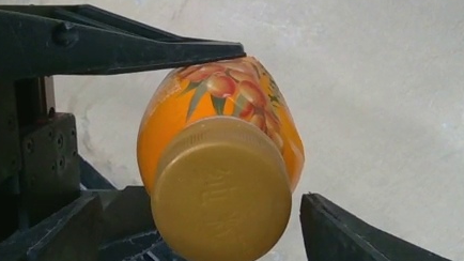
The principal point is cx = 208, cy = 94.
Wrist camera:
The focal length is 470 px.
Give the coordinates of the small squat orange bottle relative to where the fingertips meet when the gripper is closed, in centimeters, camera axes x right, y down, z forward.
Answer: 0.6, -2.2, -2.3
